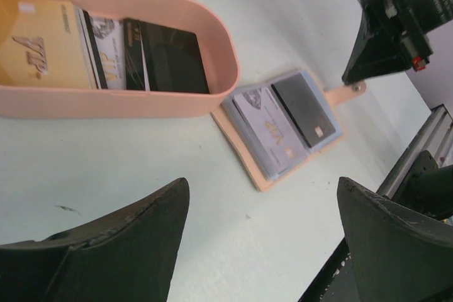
### If the image is rotated 180 degrees, which side of the black credit card at pixel (292, 90) does the black VIP card at pixel (172, 55) end up on: left or right?
right

### Would the left-right distance between the black credit card at pixel (292, 90) and the black VIP card at pixel (172, 55) start shrinking if the black credit card at pixel (292, 90) rolled toward the left of the picture?
yes

